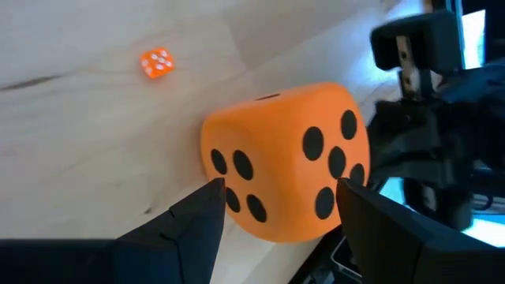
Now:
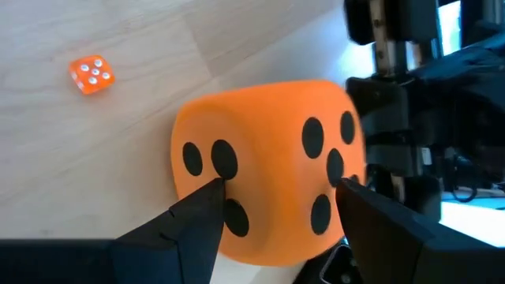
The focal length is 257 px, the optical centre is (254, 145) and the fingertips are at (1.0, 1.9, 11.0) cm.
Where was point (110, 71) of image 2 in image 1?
[172, 60]
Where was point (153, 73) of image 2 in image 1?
[202, 64]
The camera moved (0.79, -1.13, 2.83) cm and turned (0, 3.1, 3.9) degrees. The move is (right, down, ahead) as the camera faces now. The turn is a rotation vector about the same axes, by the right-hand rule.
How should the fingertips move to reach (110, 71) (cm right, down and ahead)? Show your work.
In image 1: (172, 60)
Lens distortion: small
Without the rotation = (172, 60) rotated by (0, -3.1, -3.9) degrees = (151, 65)
Disparity in x = 151 - 110 = 41 px
Pixels from centre = 151 - 254 = -103 px
Depth = (focal length * move right - pixels from centre * move ahead) / disparity = (257 * 0.79 - (-103) * 2.83) / 41 = (203.03 - (-291.49)) / 41 = 494.52 / 41 = 12.1 cm
Right of the camera = (x - centre x) * depth / focal length = (110 - 254) * 12.1 / 257 = -6.8 cm
Down from the camera = (y - centre y) * depth / focal length = (71 - 145) * 12.1 / 257 = -3.5 cm
Offset = (right, down, depth) - fingertips = (-6.8, -3.5, 12.1) - (1.0, 1.9, 11.0) = (-7.8, -5.4, 1.1) cm
Between the fingers? no
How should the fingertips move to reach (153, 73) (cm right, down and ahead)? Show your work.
In image 1: (202, 64)
Lens distortion: small
Without the rotation = (202, 64) rotated by (0, -3.1, -3.9) degrees = (182, 67)
Disparity in x = 182 - 153 = 29 px
Pixels from centre = 182 - 254 = -72 px
Depth = (focal length * move right - pixels from centre * move ahead) / disparity = (257 * 0.79 - (-72) * 2.83) / 29 = (203.03 - (-203.76)) / 29 = 406.79 / 29 = 14.0 cm
Right of the camera = (x - centre x) * depth / focal length = (153 - 254) * 14.0 / 257 = -5.5 cm
Down from the camera = (y - centre y) * depth / focal length = (73 - 145) * 14.0 / 257 = -3.9 cm
Offset = (right, down, depth) - fingertips = (-5.5, -3.9, 14.0) - (1.0, 1.9, 11.0) = (-6.5, -5.8, 3.0) cm
Between the fingers? no
